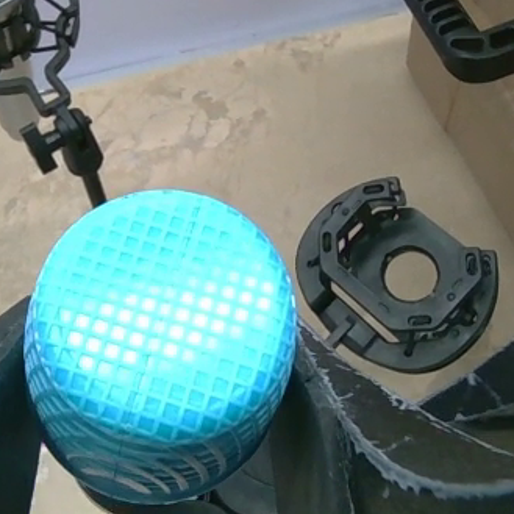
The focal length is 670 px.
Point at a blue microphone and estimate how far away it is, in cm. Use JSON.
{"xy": [160, 324], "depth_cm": 10.0}
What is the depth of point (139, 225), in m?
0.11
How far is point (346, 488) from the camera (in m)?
0.07
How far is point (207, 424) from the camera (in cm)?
9.7
